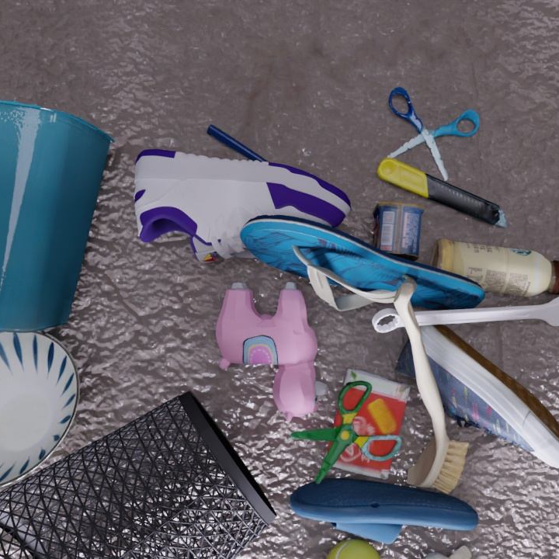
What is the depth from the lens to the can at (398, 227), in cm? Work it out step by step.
Opposite edges: (400, 202), (400, 257)
Real size parallel to the image plane ~ 6.2 cm
Size in pixels = 257 - 202 = 55 px
Focal length ~ 710 px
Distance from the camera = focal length * real size / size in pixels = 710 * 6.2 / 55 = 80.0 cm
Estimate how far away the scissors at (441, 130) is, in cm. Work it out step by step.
Opposite edges: (387, 100), (478, 129)
Real size parallel to the image plane ~ 11.8 cm
Size in pixels = sqrt((478 - 387)**2 + (129 - 100)**2) = 96 px
Distance from the camera = focal length * real size / size in pixels = 710 * 11.8 / 96 = 87.3 cm
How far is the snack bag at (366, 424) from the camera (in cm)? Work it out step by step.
Opposite edges: (376, 375), (358, 474)
Real size parallel to the image plane ~ 11.6 cm
Size in pixels = sqrt((376 - 358)**2 + (474 - 375)**2) = 101 px
Distance from the camera = focal length * real size / size in pixels = 710 * 11.6 / 101 = 81.5 cm
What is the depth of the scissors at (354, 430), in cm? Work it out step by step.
Opposite edges: (290, 436), (400, 436)
Real size parallel to the image plane ~ 12.3 cm
Size in pixels = 400 - 290 = 110 px
Distance from the camera = focal length * real size / size in pixels = 710 * 12.3 / 110 = 79.4 cm
